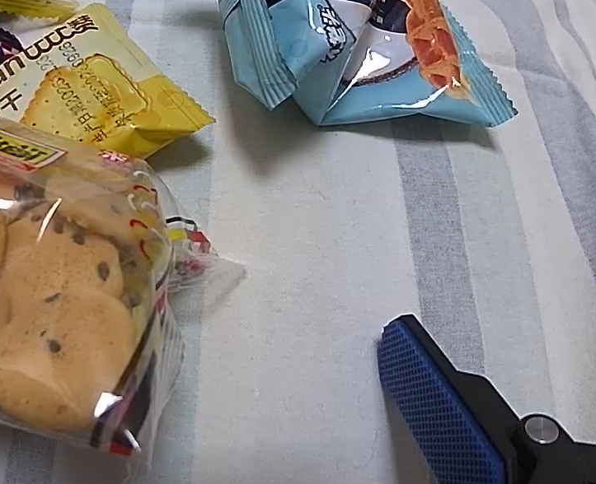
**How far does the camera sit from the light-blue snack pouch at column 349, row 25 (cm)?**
12.3

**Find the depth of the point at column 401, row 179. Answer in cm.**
14.4

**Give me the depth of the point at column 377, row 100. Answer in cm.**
14.6

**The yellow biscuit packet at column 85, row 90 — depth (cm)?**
12.1

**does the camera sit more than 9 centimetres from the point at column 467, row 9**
yes

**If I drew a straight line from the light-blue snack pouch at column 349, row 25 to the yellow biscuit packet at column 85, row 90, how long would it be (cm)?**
7.2

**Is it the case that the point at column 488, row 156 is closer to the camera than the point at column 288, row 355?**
no

